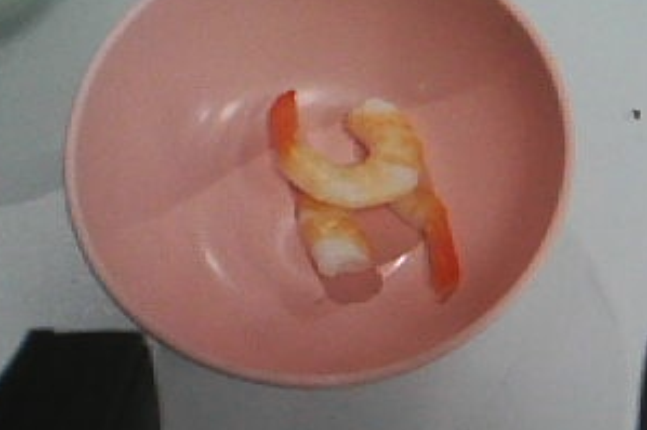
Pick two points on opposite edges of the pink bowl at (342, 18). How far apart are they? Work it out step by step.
Actual size ~ 13.2 cm
Edges: (65, 158), (570, 158)
Apparent size = 570 - 65 = 505 px
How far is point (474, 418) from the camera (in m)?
0.308
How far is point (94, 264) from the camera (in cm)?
26.6
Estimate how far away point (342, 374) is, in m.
0.255
